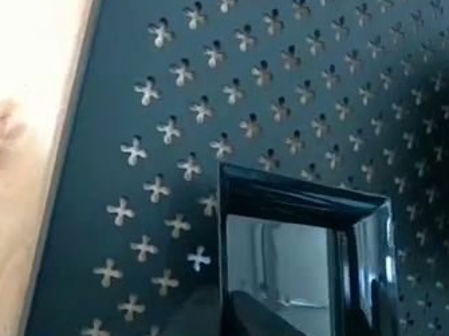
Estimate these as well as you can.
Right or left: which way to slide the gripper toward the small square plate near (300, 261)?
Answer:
right
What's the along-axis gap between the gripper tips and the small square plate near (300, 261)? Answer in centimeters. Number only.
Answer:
2.6
